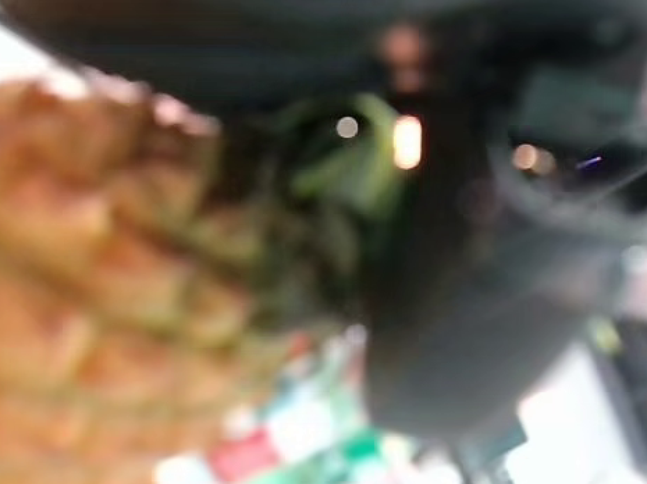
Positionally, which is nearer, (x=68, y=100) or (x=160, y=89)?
(x=160, y=89)

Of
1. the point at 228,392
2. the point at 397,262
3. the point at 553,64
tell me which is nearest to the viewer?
the point at 553,64

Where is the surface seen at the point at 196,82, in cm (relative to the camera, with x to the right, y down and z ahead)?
(-1.9, -2.4, 6.5)

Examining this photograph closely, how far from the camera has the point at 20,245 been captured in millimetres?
83

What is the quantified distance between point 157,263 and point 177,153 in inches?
0.92

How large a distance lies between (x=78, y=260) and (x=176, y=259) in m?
0.018

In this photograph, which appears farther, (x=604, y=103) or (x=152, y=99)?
(x=152, y=99)

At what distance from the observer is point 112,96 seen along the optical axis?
0.093 m

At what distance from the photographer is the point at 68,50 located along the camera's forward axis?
0.211 ft

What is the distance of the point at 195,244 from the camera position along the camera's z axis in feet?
0.288

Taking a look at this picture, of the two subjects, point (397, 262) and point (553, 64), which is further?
point (397, 262)

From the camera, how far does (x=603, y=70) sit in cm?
4.9

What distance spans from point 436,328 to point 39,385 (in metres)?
0.070

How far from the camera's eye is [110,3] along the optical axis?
54mm

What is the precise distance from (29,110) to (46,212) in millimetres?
23

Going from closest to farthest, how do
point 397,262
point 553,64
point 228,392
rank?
point 553,64
point 397,262
point 228,392

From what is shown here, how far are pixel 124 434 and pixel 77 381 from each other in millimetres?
15

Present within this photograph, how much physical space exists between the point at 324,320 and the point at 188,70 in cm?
5.1

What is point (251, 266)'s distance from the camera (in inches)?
3.40

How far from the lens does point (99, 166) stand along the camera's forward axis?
0.289 feet

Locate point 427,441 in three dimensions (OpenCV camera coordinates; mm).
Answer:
(19, 36, 74)

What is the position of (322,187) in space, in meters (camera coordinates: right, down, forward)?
(0.000, -0.011, 0.087)

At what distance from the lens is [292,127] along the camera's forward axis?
0.085 metres
